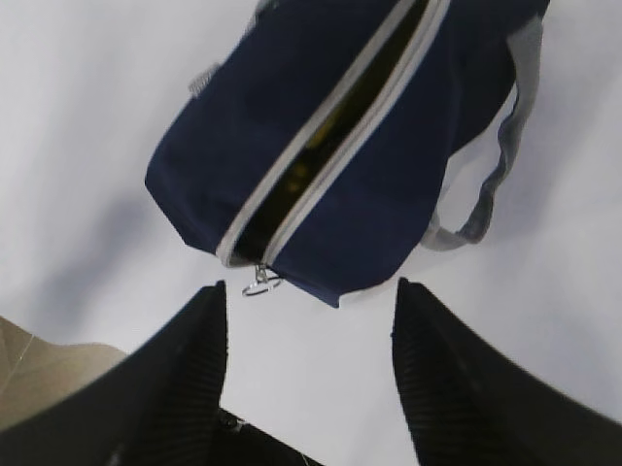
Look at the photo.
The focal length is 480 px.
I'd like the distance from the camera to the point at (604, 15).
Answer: That's 17.6 inches.
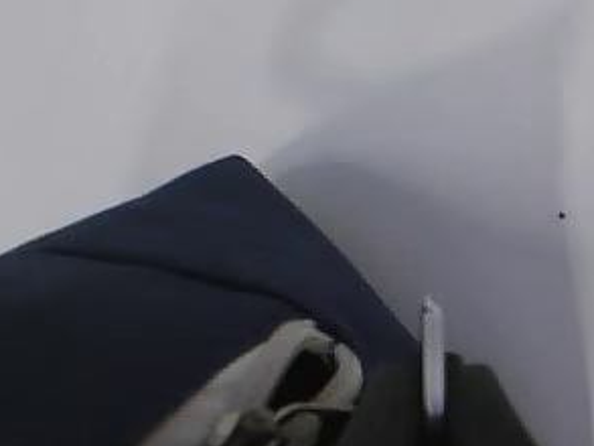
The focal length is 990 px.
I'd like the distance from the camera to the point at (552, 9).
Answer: That's 9.5 inches.
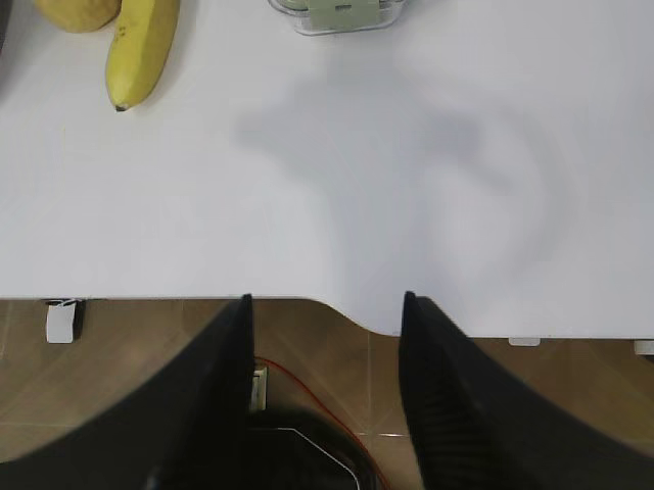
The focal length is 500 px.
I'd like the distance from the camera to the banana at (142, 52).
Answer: That's 14.0 inches.
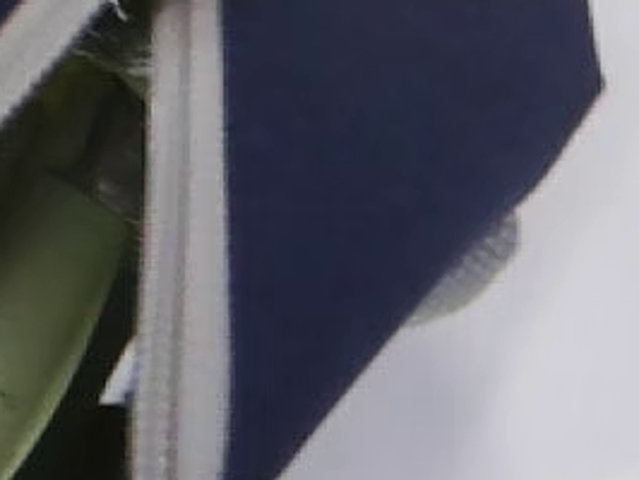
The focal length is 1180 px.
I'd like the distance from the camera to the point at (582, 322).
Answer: That's 16.0 inches.
